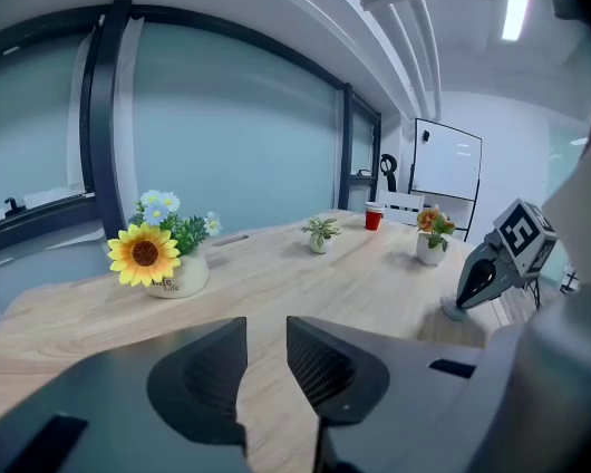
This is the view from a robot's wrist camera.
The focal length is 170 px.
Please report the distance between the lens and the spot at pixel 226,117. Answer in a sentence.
The spot at pixel 226,117 lies at roughly 0.689 m from the camera.
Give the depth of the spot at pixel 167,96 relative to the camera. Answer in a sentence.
From the lens, the spot at pixel 167,96 is about 0.462 m away.
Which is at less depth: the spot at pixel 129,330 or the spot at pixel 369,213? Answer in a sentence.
Checking the spot at pixel 129,330 against the spot at pixel 369,213, the one with less depth is the spot at pixel 129,330.
